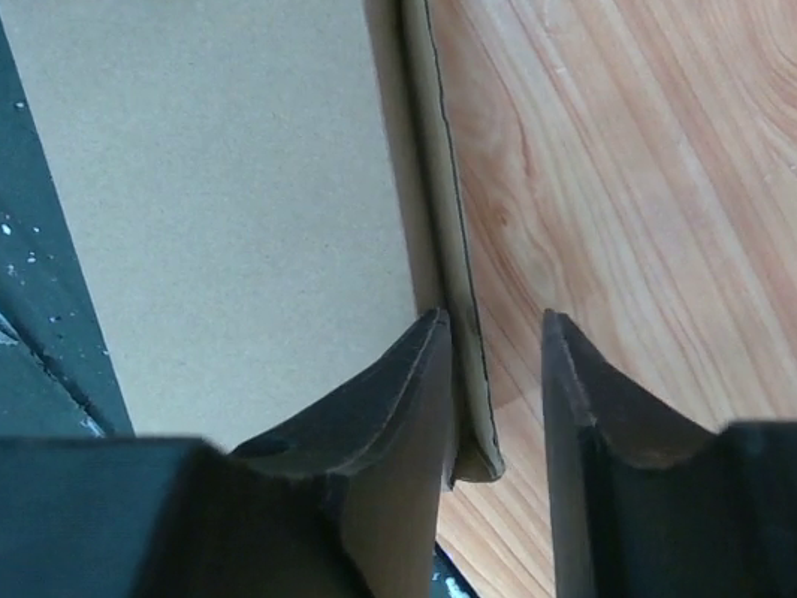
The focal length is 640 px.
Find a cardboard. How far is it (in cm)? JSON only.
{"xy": [229, 82], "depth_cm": 13.4}
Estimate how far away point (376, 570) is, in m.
0.076
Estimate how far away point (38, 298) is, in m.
0.184
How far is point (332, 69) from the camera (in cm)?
13.2
